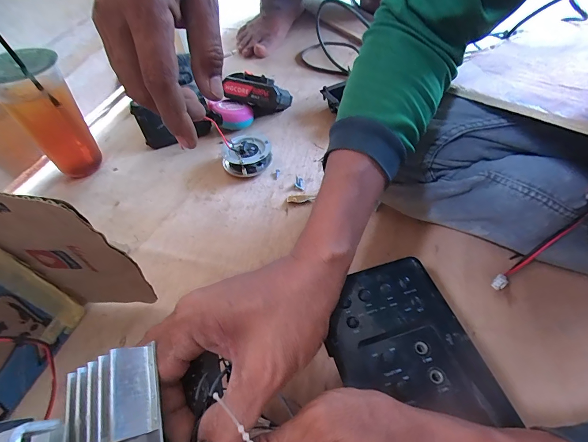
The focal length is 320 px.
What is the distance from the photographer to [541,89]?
11.54 inches

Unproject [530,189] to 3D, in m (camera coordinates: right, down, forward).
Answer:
(0.231, -0.030, 0.314)

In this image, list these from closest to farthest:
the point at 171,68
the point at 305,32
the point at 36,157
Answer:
the point at 171,68
the point at 36,157
the point at 305,32

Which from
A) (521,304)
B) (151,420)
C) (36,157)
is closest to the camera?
(151,420)

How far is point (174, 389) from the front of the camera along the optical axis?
0.641 feet

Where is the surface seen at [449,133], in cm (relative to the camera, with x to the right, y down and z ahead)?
(15.3, -8.6, 31.6)

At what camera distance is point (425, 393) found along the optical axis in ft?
0.790

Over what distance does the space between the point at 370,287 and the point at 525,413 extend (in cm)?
16.6

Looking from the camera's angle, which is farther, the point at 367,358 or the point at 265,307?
the point at 367,358

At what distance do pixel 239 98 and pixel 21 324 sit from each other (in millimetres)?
405

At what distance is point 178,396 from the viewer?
196 millimetres

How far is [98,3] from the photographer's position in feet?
0.689

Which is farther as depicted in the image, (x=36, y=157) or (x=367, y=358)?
(x=36, y=157)

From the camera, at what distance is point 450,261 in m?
0.366

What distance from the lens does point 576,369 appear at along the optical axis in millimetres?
290

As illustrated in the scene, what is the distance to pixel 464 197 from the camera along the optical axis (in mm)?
335

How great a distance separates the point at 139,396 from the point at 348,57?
0.702 metres

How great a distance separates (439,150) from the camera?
0.320m

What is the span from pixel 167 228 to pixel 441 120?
34.0 centimetres

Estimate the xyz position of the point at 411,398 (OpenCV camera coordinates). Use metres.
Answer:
(0.087, 0.131, 0.239)

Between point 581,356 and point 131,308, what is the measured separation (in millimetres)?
440

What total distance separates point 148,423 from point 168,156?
1.345 ft
